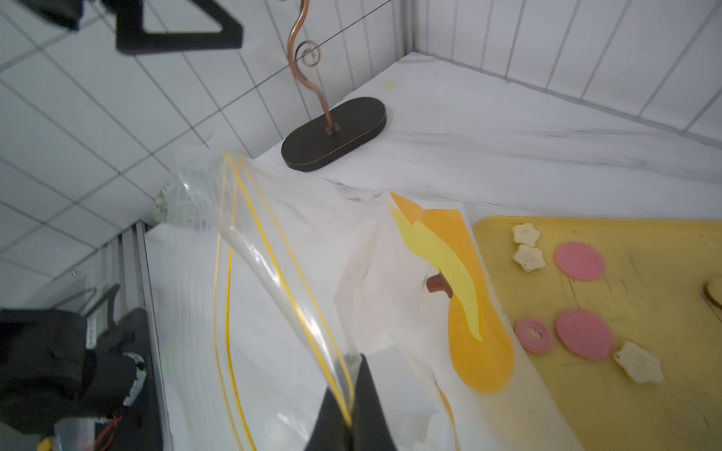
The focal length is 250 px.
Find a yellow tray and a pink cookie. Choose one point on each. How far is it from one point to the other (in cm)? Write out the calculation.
Yellow tray: pixel (643, 317), depth ≈ 23.5 cm
Pink cookie: pixel (585, 334), depth ≈ 23.6 cm
Offset across the image ≈ 5.5 cm
Depth offset = 23.6 − 23.5 = 0.1 cm
Straight-line distance = √(offset across the image² + depth offset²) = √(5.5² + 0.1²) = 5.5 cm
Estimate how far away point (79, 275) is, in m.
0.45
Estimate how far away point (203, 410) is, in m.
0.28
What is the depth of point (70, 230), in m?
0.44
